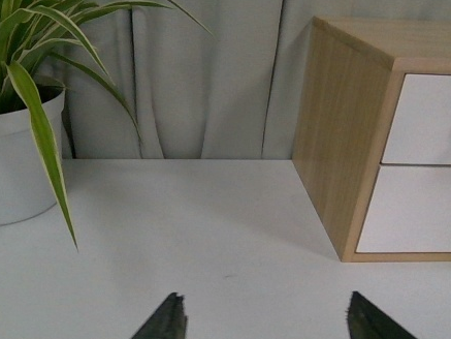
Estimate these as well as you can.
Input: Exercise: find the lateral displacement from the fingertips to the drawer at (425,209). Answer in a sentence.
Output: The left/right gap between the gripper fingers and the drawer at (425,209) measures 19.3cm to the right.
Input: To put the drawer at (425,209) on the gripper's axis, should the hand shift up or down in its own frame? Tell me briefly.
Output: You'd move down.
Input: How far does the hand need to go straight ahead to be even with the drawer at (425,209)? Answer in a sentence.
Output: The remaining forward travel before the fingers are even with the drawer at (425,209) is 28.1cm.
